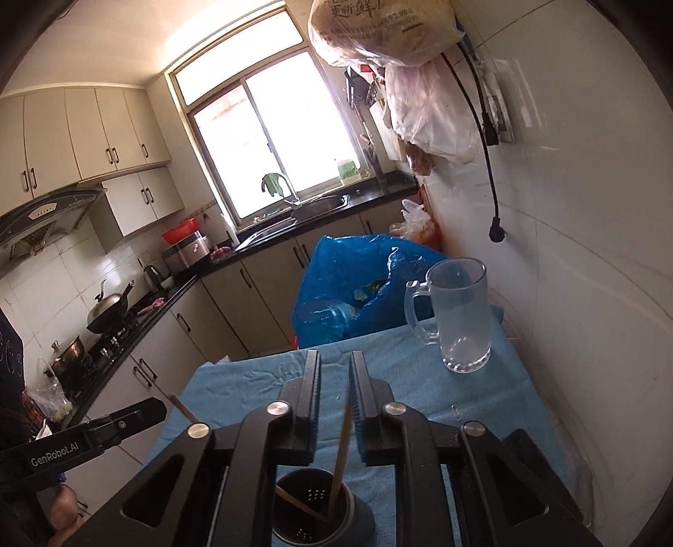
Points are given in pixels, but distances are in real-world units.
distance from point <524, 254> to point <409, 186> is roughly 94 cm
The photo places point <259, 205> at a depth of 197 cm.
Point <292, 127> sits 162 cm from the camera.
The range from the camera to point <409, 186> is 120 cm.
From the viewpoint, point <184, 114> is farther than point <524, 254> by approximately 114 cm.
Of point <191, 243> and point <352, 508>, the one with the larger depth is point <191, 243>.
